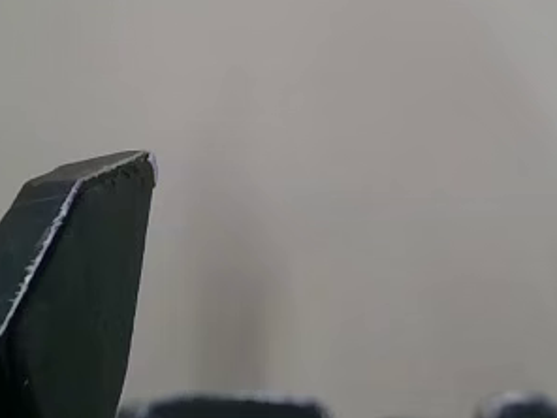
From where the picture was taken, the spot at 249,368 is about 12.3 centimeters away.
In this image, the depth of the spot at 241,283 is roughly 13.2 centimeters.
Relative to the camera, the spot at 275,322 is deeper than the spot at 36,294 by 6.3 centimeters.
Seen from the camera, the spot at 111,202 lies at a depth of 8.5 centimeters.
